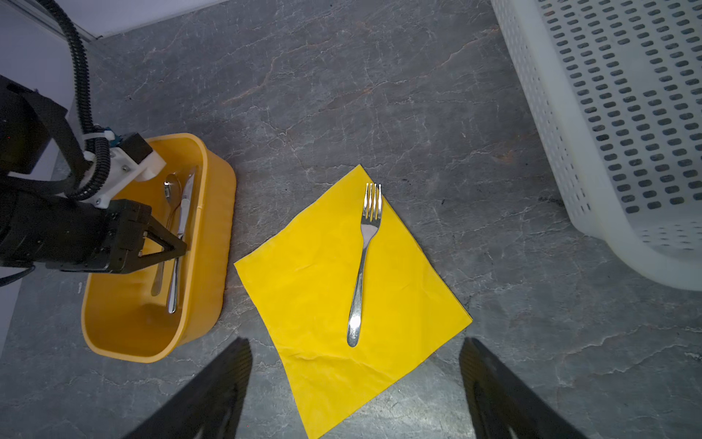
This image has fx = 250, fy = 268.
the orange-yellow tub at (216,212) separation from fingertips (cm)	27.2
the knife at (184,220) offset from gripper (L/R) (cm)	24.5 to the left
lateral correction for the spoon at (172,190) (cm)	26.5 to the left
the silver fork at (363,266) left/right of gripper	right
the yellow paper napkin at (323,304) side relative to gripper (left/right)	left
the white perforated basket at (608,113) left-right offset relative to the gripper (cm)	24.7 to the right
the knife at (184,220) along-axis offset from fingertips (cm)	25.7
